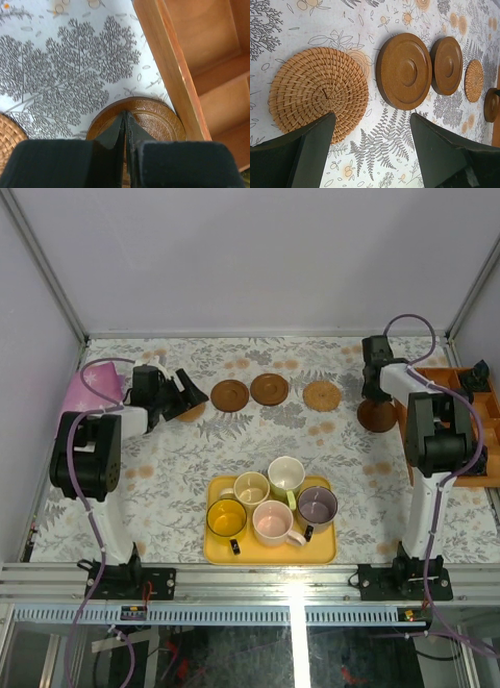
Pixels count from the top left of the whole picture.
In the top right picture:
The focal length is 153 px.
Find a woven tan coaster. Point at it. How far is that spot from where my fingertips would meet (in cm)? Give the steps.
Where the fingertips would meet: pixel (372, 115), depth ≈ 14.9 cm
Woven tan coaster: pixel (313, 90), depth ≈ 14.4 cm
Forward = object depth − fingertip depth = 14.4 − 14.9 = -0.5 cm
Right of the fingertips ≈ -5.6 cm
Down from the fingertips ≈ -2.4 cm
Straight-line distance = √(forward² + right² + down²) = √((-0.5)² + (-5.6)² + (-2.4)²) = 6.1 cm
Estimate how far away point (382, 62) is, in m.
0.187
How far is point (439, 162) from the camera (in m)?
0.083
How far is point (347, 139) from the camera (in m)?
0.177
